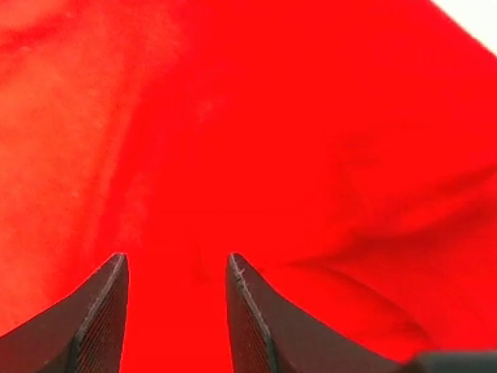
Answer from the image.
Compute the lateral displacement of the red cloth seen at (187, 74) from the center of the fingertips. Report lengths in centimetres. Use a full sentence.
I need to move sideways to line up with the red cloth, and the move is 0.4 cm right.

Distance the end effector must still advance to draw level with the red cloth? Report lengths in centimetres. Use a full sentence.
Along where the gripper points, the separation between its tips and the red cloth is 9.8 cm.

